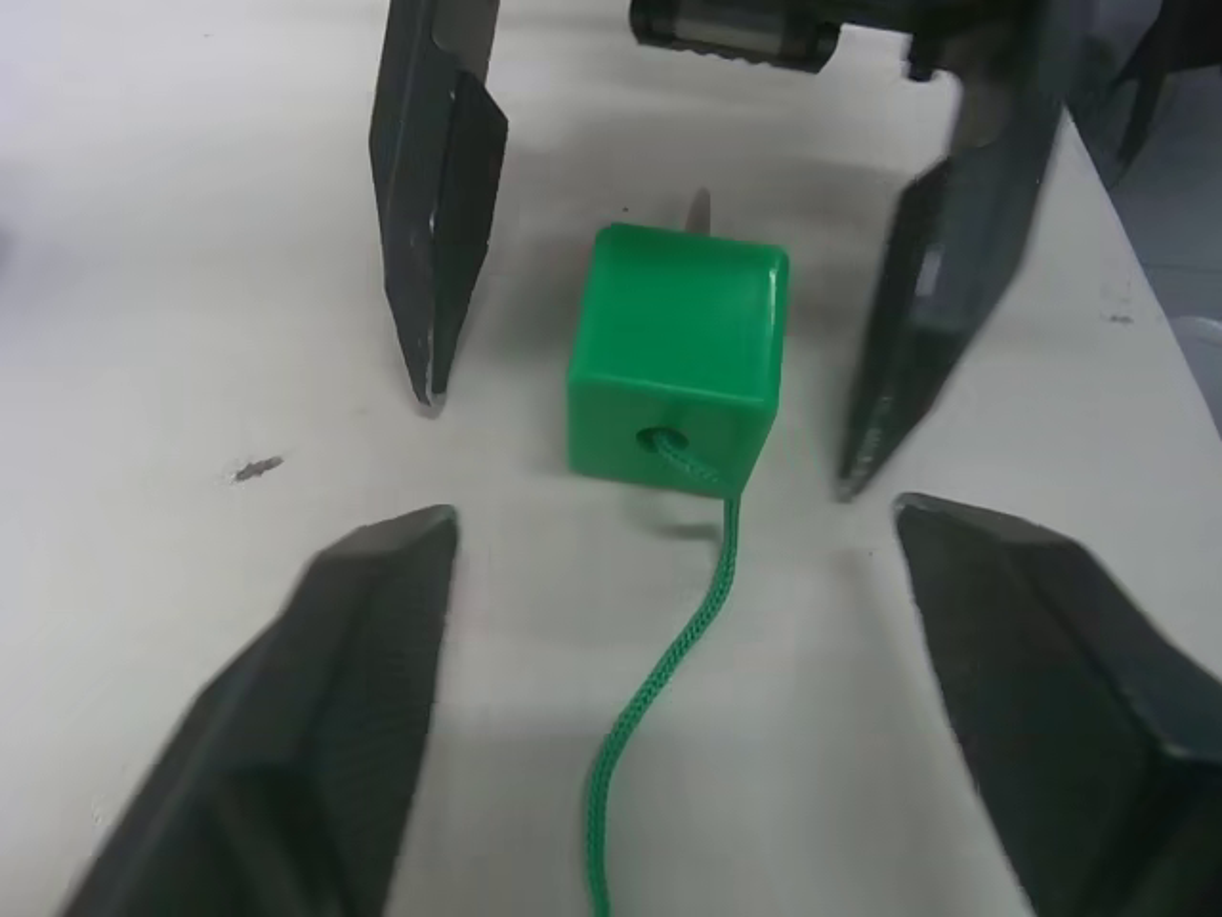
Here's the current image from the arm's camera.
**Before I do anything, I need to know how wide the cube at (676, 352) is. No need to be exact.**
3 centimetres

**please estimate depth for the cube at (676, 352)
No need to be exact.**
10 centimetres

